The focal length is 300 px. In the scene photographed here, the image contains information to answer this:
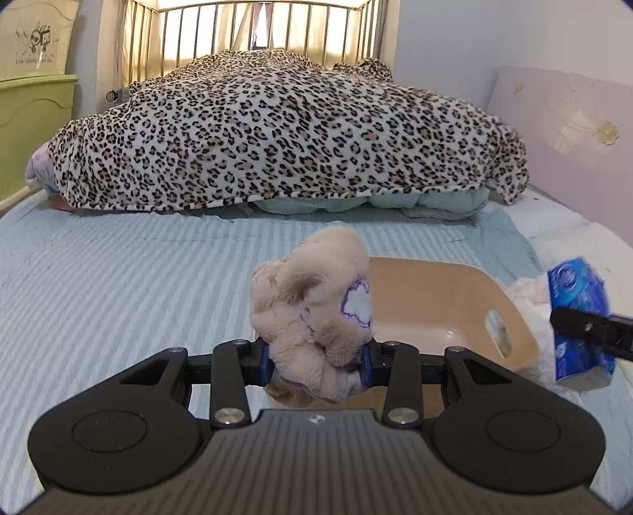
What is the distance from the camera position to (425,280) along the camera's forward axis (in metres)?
0.398

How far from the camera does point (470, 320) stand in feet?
1.268

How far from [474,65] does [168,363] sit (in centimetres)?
164.8

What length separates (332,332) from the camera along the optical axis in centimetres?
11.1

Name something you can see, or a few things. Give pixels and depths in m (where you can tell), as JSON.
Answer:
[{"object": "striped blue bed", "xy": [119, 297], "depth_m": 0.404}, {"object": "green cabinet", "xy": [32, 127]}, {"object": "tan plastic basket", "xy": [447, 317], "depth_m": 0.414}, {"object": "beige plush toy", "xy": [313, 309], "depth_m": 0.113}, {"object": "leopard-print blanket", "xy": [277, 139], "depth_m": 0.619}]

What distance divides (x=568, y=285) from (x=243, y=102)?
69.0 cm

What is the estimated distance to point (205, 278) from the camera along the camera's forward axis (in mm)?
485

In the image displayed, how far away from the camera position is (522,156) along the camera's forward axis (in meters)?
0.691

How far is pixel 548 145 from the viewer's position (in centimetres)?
84.5

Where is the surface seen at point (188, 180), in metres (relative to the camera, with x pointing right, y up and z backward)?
(-0.307, 0.184, -0.639)

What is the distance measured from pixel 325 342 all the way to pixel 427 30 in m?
1.498

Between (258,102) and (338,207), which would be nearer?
(258,102)

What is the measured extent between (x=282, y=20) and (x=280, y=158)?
4.977 ft

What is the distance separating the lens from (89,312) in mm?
362

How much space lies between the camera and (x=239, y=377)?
0.255ft

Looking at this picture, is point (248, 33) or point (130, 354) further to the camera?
point (248, 33)

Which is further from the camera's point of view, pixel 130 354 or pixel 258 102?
pixel 258 102

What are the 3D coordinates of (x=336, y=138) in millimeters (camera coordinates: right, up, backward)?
(43, 270, -631)
